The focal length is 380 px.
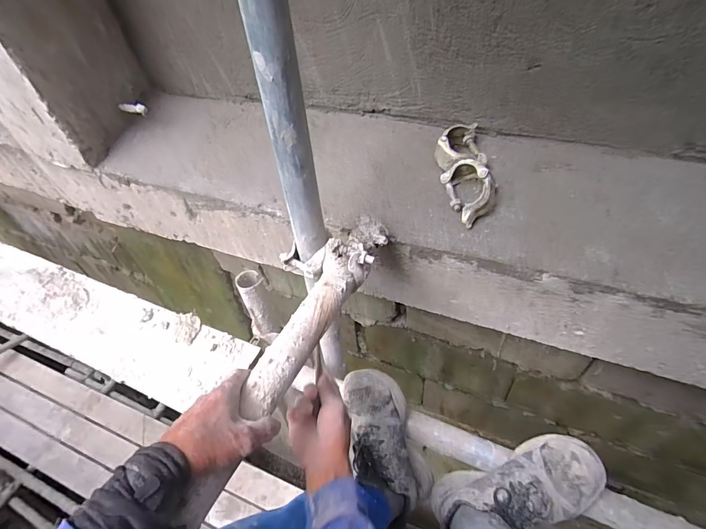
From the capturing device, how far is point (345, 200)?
69.9cm

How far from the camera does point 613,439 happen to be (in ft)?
3.119

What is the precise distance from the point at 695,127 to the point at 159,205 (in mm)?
1015

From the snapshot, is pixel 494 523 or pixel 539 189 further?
pixel 539 189

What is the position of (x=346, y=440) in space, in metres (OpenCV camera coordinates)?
(-0.008, 0.223, 0.485)

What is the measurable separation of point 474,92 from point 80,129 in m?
0.829

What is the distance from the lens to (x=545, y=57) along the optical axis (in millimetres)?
574

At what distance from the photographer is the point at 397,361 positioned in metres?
1.112

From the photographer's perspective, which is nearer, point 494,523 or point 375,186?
point 494,523

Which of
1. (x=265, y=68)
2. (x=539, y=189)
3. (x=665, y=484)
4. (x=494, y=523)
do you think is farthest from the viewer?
(x=665, y=484)

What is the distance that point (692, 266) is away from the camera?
20.61 inches

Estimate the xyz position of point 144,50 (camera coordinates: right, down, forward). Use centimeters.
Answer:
(-47.4, -48.7, 87.1)

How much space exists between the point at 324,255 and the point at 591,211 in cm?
41.7

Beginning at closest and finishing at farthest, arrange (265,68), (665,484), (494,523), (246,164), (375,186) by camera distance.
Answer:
1. (265,68)
2. (494,523)
3. (375,186)
4. (246,164)
5. (665,484)

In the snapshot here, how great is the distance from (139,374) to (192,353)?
0.091 metres

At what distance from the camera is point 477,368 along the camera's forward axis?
0.967 metres

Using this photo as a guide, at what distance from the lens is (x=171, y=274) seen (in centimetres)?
131.5

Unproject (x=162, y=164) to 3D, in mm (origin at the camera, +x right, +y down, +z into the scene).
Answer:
(-425, -222, 852)

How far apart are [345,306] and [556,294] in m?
0.569

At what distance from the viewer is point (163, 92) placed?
0.927 meters

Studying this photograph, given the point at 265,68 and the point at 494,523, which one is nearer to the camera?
the point at 265,68

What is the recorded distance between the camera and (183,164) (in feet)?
2.749

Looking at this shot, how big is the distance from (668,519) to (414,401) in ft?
2.443
